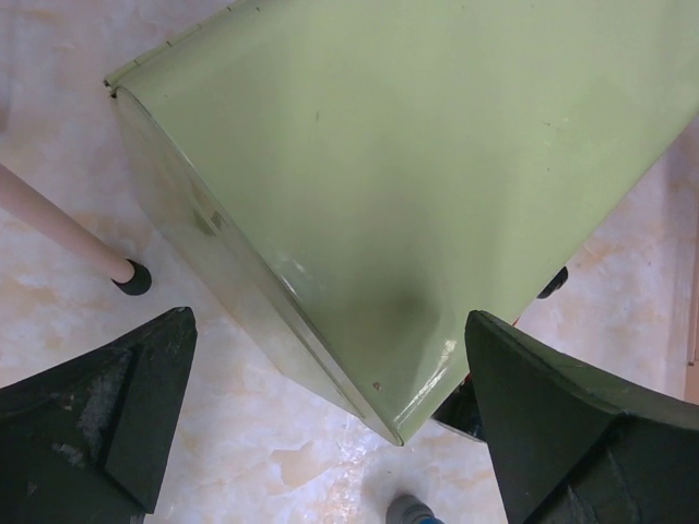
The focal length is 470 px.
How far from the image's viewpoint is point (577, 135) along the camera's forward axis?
0.19m

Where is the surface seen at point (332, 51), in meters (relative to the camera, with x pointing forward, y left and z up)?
(0.144, 0.005, 0.064)

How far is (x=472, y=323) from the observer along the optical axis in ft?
0.47

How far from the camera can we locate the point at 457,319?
16.5 centimetres

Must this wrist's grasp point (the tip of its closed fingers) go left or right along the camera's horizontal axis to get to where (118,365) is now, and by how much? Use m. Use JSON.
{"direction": "left", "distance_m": 0.041}

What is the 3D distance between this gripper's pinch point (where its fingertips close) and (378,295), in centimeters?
1.9

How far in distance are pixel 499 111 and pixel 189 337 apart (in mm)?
133

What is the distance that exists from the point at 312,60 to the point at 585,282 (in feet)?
1.23

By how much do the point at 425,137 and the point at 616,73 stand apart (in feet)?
0.34

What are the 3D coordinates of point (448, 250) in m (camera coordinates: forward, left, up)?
(0.162, -0.033, 0.004)

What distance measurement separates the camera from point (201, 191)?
134mm

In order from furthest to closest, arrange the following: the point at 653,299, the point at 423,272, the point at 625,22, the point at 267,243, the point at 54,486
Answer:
the point at 653,299, the point at 625,22, the point at 423,272, the point at 267,243, the point at 54,486

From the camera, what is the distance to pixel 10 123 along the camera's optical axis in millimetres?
281

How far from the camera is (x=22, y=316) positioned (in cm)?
27.4

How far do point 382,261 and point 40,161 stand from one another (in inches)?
9.96

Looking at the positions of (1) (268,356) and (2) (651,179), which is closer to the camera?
(1) (268,356)

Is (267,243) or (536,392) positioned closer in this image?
(536,392)

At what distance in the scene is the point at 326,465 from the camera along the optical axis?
0.33 metres

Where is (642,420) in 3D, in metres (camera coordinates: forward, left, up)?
(0.067, -0.041, -0.022)

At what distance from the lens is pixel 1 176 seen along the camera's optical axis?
0.531ft

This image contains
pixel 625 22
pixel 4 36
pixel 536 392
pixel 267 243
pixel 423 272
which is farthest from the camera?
pixel 4 36

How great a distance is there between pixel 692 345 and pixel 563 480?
474 millimetres

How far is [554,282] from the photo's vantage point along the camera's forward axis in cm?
36.7

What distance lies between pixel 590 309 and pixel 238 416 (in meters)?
0.32

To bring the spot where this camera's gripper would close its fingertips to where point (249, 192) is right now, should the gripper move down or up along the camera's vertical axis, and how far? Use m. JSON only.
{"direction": "up", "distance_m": 0.039}

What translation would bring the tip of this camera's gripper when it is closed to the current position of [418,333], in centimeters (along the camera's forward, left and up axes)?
(0.9, -3.0, -0.4)

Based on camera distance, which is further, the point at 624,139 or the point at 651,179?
the point at 651,179
